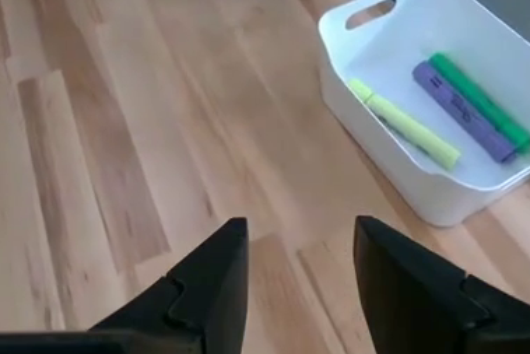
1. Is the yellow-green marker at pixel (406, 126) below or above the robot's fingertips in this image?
above
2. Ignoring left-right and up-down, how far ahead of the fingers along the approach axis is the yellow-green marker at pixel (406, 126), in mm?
284 millimeters
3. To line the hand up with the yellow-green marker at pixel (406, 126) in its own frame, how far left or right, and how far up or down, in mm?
right: 115 millimeters; down: 60 millimeters
